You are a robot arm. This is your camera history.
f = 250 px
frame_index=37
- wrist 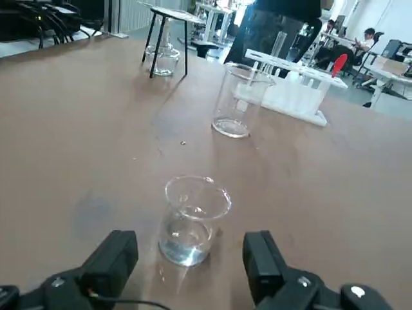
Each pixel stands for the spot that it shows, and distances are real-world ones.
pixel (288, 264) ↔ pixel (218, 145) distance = 19.6 cm
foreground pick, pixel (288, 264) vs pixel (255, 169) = pixel (288, 264)
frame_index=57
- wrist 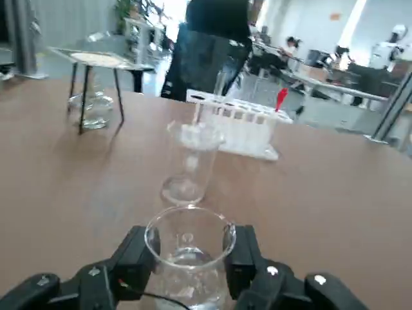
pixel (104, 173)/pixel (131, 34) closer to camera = pixel (104, 173)
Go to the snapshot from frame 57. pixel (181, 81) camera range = 152.3 cm
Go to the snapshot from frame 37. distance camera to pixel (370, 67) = 232.9 cm
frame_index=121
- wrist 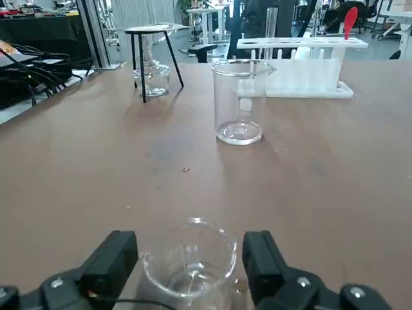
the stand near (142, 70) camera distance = 47.7 cm
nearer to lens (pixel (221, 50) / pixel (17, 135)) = pixel (17, 135)
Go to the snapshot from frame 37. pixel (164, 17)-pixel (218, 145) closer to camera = pixel (218, 145)
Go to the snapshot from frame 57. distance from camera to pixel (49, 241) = 25.5 cm
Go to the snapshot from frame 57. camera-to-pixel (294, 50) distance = 525.2 cm
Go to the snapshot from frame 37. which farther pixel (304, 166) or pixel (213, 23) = pixel (213, 23)
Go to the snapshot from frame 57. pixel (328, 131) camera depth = 87.4 cm
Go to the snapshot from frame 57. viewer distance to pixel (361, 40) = 435.4 cm
